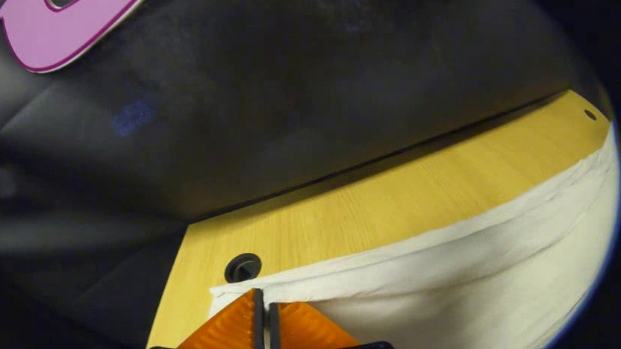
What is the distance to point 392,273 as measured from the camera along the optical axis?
11.8 centimetres

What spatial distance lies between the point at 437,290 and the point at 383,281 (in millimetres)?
33

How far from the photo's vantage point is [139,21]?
0.076 metres

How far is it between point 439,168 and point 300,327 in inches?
6.63

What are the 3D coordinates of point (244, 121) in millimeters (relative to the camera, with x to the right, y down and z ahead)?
(-43, -41, 150)

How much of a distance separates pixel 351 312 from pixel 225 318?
0.222ft

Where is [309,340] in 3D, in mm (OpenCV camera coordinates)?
(4, 73, 73)

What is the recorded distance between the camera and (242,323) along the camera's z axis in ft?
0.273

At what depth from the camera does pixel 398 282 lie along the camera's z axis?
11.3 cm

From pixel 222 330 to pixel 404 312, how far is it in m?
0.092

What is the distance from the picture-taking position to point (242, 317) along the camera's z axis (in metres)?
0.089

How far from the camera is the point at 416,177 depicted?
0.186 m

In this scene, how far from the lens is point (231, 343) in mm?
65

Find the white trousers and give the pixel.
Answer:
(458, 287)

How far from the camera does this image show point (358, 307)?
112 mm
